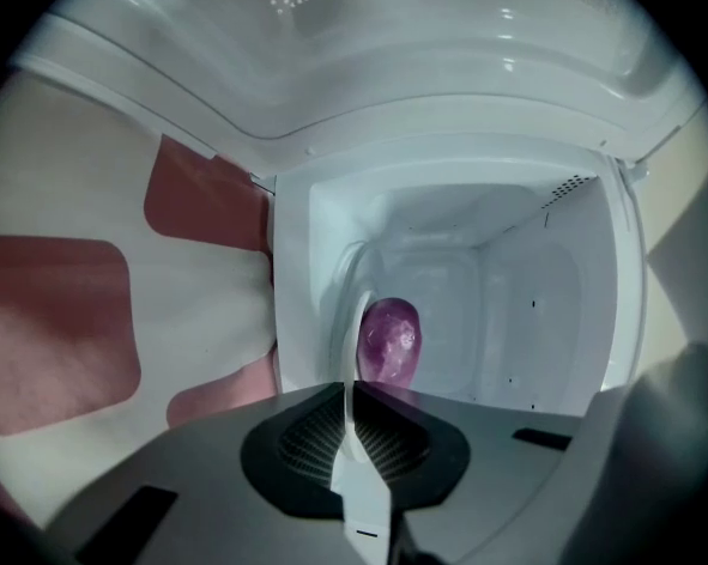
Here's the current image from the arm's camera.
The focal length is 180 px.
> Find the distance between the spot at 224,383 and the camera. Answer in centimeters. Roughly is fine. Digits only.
8
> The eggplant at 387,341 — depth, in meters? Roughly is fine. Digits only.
0.11
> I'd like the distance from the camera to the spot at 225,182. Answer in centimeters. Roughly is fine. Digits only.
9
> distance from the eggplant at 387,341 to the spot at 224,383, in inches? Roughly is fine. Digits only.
4
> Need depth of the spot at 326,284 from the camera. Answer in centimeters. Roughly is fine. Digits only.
12
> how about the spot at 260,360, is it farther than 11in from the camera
no
